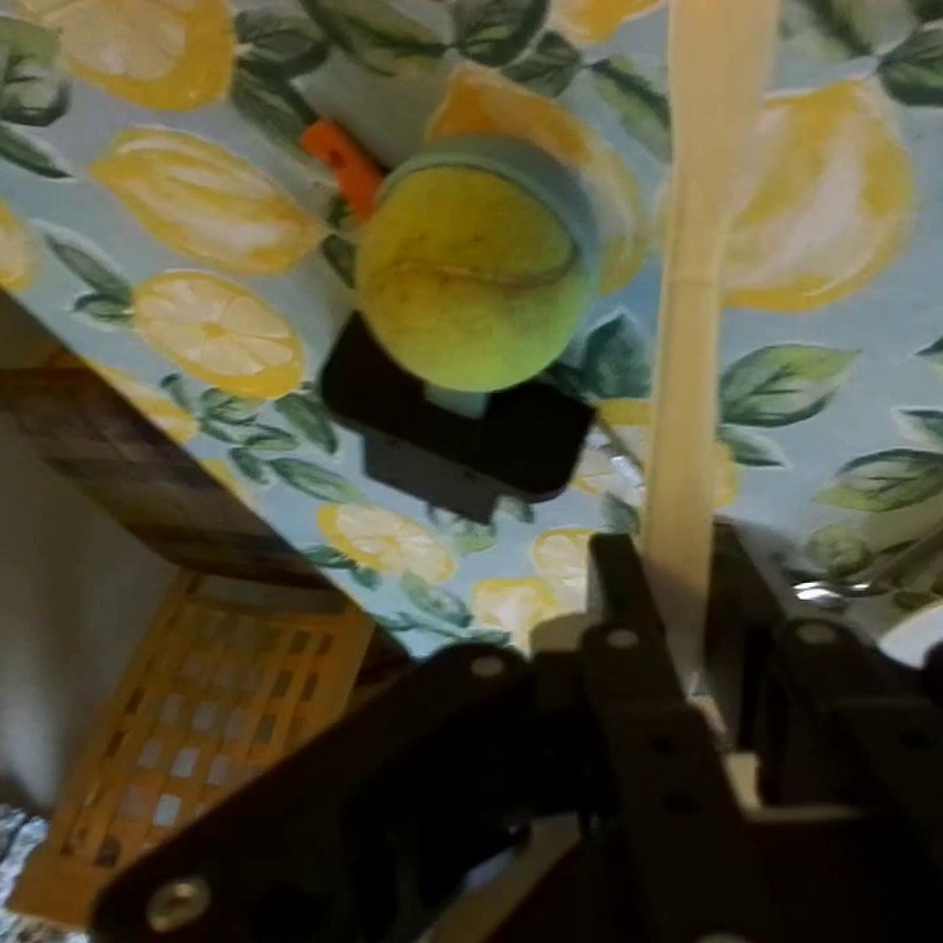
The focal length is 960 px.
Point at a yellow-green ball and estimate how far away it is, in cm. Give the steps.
Position in the image: (477, 290)
Opposite edges: (373, 217), (565, 348)
Size in pixels = √((565 - 373)² + (348 - 217)²) = 232 px
Actual size ≈ 6.4 cm
Depth = focal length · actual size / size in pixels = 960 · 6.4 / 232 = 26.5 cm
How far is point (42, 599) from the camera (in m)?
1.428
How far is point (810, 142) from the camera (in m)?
0.258
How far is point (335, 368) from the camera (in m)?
0.353
